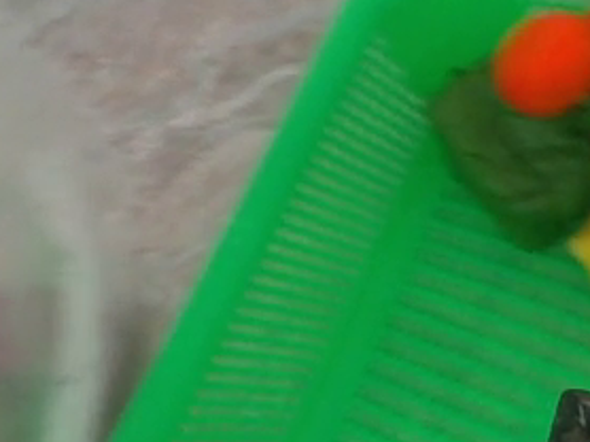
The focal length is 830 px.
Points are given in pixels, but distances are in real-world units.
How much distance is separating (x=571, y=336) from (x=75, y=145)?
1.012 feet

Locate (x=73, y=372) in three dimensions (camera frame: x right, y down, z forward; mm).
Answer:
(-120, 82, 449)

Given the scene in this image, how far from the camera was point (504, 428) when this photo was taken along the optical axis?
0.371 metres

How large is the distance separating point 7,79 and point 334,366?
32.3 centimetres

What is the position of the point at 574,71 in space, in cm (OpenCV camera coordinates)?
(10.8, -5.9, 33.4)

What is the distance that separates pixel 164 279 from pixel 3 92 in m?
0.206

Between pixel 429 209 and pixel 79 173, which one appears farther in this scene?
pixel 79 173

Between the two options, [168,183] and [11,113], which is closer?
[168,183]

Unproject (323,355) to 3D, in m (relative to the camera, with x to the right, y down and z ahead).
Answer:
(0.012, 0.061, 0.392)

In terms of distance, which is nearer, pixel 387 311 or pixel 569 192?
pixel 569 192

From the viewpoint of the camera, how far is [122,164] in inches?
19.67

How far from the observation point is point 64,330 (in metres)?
0.462

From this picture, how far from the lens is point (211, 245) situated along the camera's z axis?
0.457 metres

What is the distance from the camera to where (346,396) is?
1.289 ft

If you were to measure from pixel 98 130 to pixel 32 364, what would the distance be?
0.493ft

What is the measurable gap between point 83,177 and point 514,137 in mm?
264

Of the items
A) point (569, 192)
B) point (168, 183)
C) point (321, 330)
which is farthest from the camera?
point (168, 183)

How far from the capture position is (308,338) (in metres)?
0.383

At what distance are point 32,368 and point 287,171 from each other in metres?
0.206

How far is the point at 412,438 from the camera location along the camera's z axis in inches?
14.95

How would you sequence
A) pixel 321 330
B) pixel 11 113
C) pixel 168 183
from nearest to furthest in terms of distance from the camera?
pixel 321 330, pixel 168 183, pixel 11 113

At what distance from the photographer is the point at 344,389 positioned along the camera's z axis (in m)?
0.394

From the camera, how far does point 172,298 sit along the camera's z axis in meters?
0.450
